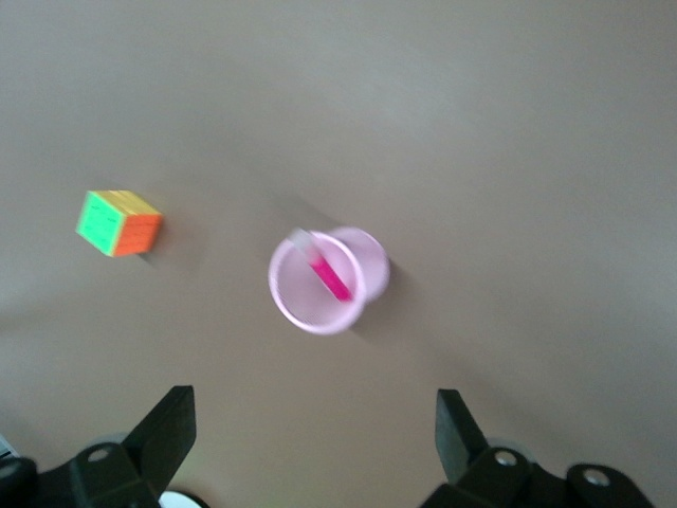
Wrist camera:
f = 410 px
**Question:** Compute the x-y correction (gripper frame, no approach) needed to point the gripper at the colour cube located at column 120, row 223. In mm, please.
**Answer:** The sideways and vertical offset from the gripper's axis to the colour cube located at column 120, row 223 is 251 mm to the left and 75 mm up.

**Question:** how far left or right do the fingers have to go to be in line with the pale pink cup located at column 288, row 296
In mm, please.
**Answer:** For the pale pink cup located at column 288, row 296: 41 mm to the left.

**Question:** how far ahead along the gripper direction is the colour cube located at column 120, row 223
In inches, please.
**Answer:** The colour cube located at column 120, row 223: 12.7 in.

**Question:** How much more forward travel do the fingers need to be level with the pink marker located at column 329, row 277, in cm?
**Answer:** I'd say 23.6 cm.

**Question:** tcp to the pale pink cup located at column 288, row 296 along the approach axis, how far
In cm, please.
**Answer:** 22.8 cm forward.

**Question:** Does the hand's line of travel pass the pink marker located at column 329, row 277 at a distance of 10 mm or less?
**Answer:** no

